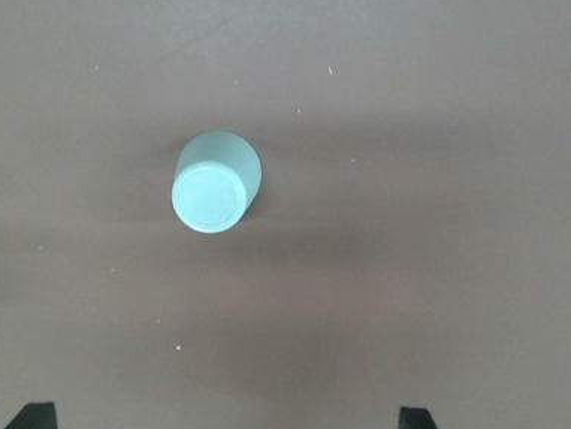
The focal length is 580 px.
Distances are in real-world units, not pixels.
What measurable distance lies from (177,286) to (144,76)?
195 mm

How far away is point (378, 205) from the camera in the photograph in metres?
0.524

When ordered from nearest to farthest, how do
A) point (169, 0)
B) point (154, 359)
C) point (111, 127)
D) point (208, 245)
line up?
1. point (169, 0)
2. point (111, 127)
3. point (208, 245)
4. point (154, 359)

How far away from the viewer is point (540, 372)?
0.577m

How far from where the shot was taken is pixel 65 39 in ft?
1.569

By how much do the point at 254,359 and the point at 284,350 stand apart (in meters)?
0.031

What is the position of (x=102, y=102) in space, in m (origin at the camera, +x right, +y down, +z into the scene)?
(-0.158, -0.097, 0.494)

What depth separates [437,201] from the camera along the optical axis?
523 millimetres

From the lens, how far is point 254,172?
0.487 m

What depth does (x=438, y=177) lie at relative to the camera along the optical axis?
51.7 cm

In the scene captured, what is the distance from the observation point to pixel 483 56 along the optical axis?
0.485m

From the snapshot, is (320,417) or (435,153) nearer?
(435,153)

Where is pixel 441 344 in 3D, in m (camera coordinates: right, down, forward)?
(0.152, 0.126, 0.566)

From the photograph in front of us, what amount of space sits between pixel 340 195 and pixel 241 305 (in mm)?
142

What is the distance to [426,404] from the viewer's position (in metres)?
0.587

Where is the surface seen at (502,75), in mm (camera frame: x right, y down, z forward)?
(183, -118, 491)

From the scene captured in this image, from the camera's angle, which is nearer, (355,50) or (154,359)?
(355,50)

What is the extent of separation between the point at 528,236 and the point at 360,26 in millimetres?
245

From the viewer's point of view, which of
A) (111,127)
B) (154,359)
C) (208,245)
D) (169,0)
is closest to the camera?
(169,0)

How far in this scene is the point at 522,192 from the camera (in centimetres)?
52.1

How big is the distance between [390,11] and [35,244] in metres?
0.379

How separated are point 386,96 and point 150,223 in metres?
0.239
